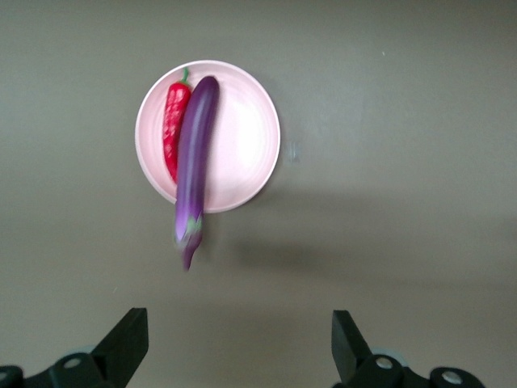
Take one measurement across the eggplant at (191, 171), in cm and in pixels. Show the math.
Real size: about 3.5 cm
Edge pixels: (178, 170), (205, 174)
Size in the image = sqrt((205 - 178)^2 + (174 - 170)^2) = 27 px
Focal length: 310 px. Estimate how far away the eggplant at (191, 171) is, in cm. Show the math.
Distance from the camera = focal length * real size / size in the image = 310 * 3.5 / 27 = 40.2 cm
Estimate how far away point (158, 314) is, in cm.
48.9
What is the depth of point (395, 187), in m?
0.419
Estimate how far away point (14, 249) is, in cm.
50.2
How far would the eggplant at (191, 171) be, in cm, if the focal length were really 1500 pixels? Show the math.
Distance from the camera = focal length * real size / size in the image = 1500 * 3.5 / 27 = 194.4 cm
